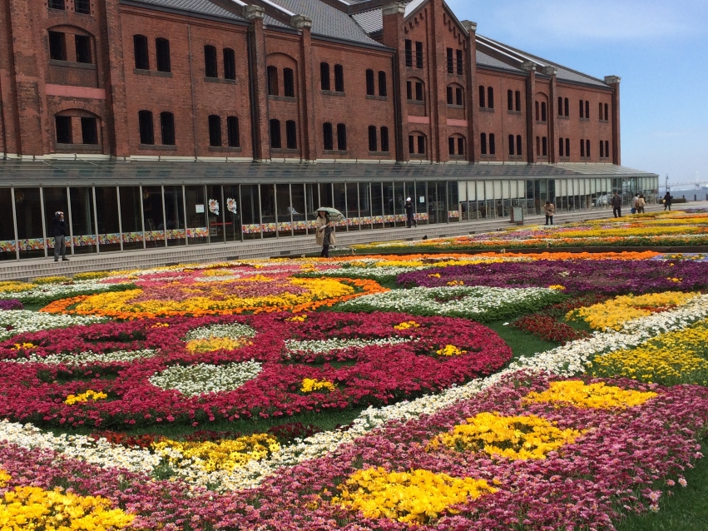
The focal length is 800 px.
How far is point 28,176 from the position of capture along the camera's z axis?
3014cm

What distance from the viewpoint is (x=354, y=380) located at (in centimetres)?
1003

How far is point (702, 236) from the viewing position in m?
28.4

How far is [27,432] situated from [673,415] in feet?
22.1

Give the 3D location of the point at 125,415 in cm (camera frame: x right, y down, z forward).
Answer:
(-261, 172, 894)

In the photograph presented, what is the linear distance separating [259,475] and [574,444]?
111 inches

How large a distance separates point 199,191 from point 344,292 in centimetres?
1999

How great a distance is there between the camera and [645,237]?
29.9 metres

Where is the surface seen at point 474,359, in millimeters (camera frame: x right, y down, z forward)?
(1641, 1294, 11004)

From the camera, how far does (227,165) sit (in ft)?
138

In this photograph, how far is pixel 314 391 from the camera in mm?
9820

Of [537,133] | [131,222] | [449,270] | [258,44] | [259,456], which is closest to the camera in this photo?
[259,456]

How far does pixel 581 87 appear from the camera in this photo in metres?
77.1

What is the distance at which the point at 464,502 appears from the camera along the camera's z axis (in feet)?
19.7

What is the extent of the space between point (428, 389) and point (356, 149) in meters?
43.3

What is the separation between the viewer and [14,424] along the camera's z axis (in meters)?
8.91

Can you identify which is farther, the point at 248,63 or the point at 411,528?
the point at 248,63

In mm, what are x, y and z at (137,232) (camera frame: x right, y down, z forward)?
(-9350, -1421, 34044)

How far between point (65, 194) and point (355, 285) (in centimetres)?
1690

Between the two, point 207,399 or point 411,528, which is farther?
point 207,399

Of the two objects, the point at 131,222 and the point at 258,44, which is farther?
the point at 258,44

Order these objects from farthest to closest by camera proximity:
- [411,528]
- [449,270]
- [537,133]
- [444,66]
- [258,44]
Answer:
1. [537,133]
2. [444,66]
3. [258,44]
4. [449,270]
5. [411,528]

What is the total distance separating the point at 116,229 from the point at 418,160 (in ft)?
93.5
